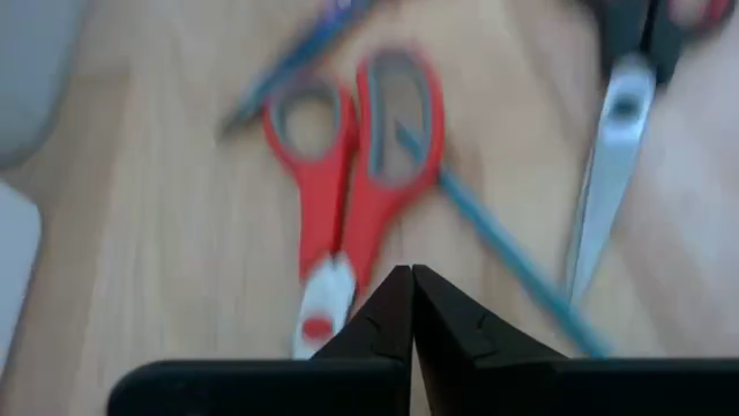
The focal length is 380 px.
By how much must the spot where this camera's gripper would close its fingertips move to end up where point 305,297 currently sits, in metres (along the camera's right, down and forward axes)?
(-0.032, 0.009, 0.011)

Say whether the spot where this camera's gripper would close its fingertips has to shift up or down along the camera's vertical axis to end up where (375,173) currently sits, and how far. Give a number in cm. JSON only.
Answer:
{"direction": "up", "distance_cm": 3.3}

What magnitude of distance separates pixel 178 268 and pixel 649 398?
141 mm

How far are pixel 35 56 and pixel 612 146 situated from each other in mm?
258

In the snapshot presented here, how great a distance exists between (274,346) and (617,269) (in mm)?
114

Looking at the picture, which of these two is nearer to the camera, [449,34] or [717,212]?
[717,212]

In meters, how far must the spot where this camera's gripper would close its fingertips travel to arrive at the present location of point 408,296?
0.027

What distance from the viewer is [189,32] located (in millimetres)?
191

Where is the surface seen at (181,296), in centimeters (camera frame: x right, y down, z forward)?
(-6.8, 3.0, 13.2)

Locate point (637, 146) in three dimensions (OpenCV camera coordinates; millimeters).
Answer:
(95, -23, 132)

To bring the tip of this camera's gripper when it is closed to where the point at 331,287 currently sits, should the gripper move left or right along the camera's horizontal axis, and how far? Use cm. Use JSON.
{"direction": "left", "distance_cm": 2.3}

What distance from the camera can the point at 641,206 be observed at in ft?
0.418

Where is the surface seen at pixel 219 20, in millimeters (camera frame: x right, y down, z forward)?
(-79, -99, 192)

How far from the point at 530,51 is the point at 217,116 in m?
0.140

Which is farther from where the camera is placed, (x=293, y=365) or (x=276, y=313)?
(x=276, y=313)

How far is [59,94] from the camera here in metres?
0.182

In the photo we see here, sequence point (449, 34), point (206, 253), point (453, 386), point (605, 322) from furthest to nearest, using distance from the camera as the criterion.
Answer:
point (449, 34) → point (206, 253) → point (605, 322) → point (453, 386)

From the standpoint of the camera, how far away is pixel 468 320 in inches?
2.77

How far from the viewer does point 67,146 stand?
0.549 ft

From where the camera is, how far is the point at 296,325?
0.123m

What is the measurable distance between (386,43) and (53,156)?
15.8 centimetres

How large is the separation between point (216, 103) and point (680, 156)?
18.7 cm

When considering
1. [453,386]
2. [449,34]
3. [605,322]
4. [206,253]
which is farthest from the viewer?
[449,34]

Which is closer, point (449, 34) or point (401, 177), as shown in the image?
point (401, 177)

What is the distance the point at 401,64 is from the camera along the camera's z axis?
160mm

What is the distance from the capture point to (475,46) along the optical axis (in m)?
0.166

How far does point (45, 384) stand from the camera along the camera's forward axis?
0.407 ft
